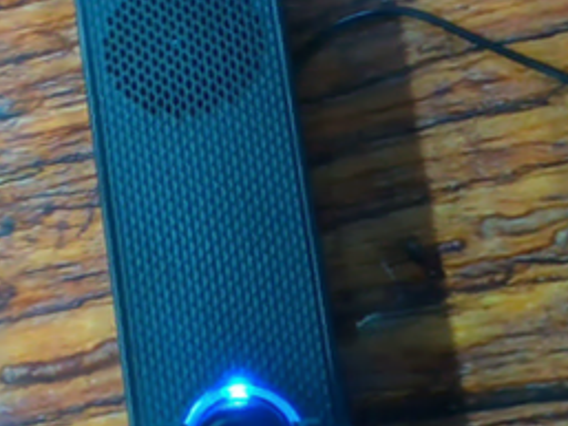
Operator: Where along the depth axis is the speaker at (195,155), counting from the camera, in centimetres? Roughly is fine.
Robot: 27
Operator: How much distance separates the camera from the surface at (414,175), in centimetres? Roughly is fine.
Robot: 33
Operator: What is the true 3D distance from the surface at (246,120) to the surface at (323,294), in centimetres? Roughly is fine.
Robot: 5
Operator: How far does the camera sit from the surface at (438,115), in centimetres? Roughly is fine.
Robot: 33
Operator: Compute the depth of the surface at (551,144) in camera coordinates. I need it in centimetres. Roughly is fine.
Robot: 32
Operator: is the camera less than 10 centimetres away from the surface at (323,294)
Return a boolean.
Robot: False
